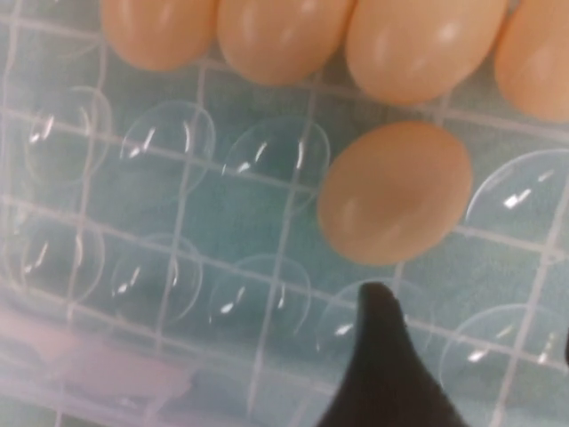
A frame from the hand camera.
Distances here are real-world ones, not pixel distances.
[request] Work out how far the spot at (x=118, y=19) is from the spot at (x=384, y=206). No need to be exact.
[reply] 11cm.
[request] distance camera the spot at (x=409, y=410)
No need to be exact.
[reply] 7cm.
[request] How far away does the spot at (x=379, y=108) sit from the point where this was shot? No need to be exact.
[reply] 20cm.
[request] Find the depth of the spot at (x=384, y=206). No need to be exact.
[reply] 18cm.
